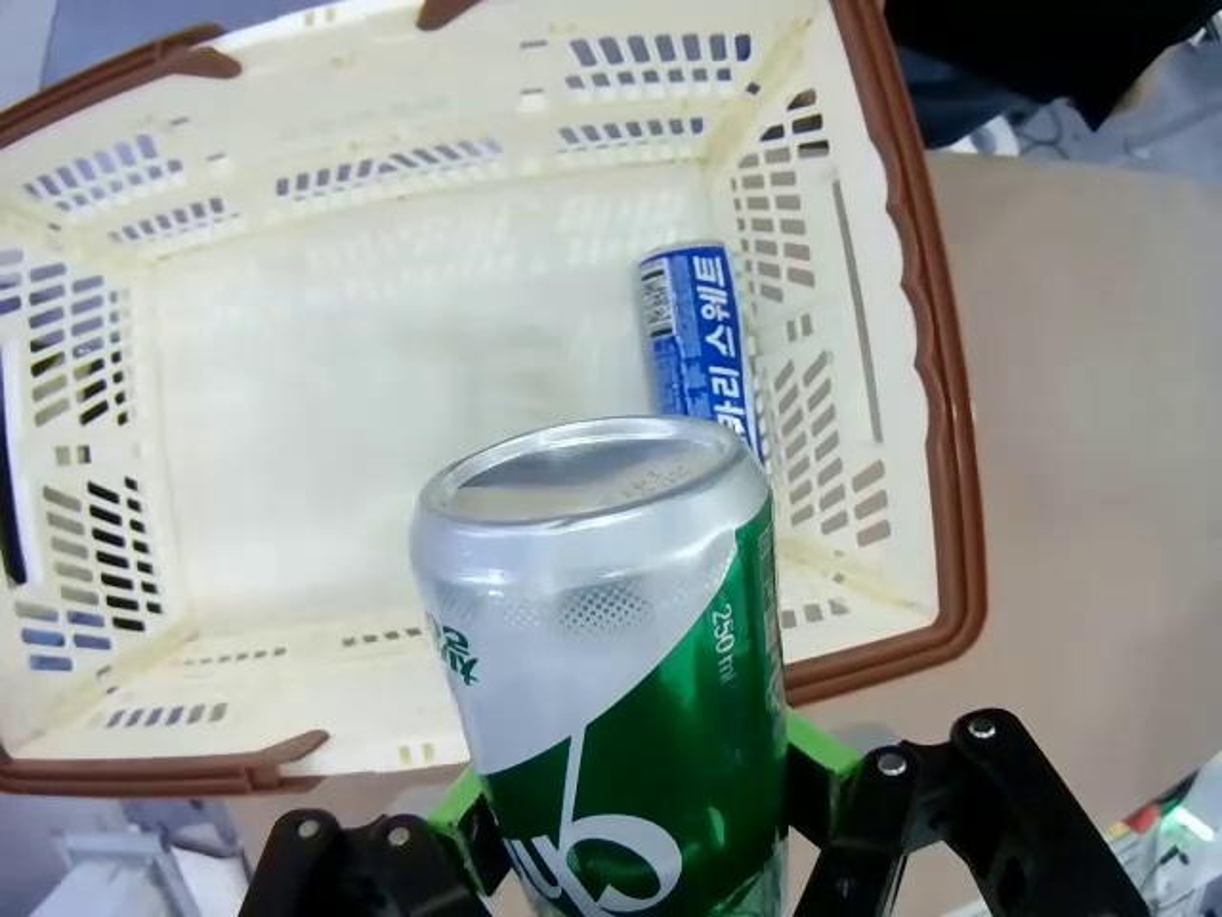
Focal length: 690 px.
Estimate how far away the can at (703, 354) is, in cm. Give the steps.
Physical size ≈ 4.9 cm
Opposite edges: (650, 363), (743, 348)
Apparent size = √((743 − 650)² + (363 − 348)²) = 94 px
Distance from the camera = focal length × physical size ÷ apparent size = 690 × 4.9 ÷ 94 = 36.0 cm
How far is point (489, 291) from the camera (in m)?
0.377
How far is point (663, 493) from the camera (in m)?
0.086
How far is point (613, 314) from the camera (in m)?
0.387
